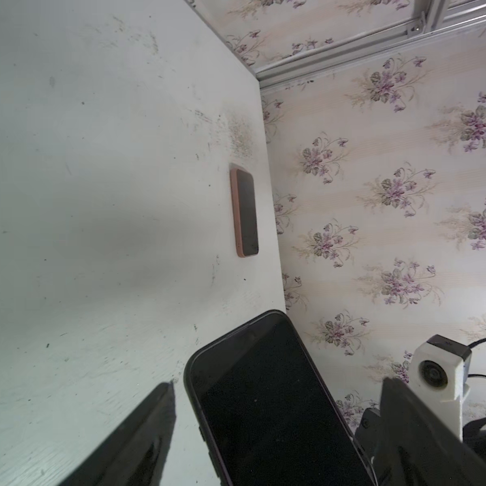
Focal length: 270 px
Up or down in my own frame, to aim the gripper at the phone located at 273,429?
down
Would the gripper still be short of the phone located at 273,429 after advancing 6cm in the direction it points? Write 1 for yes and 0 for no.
0
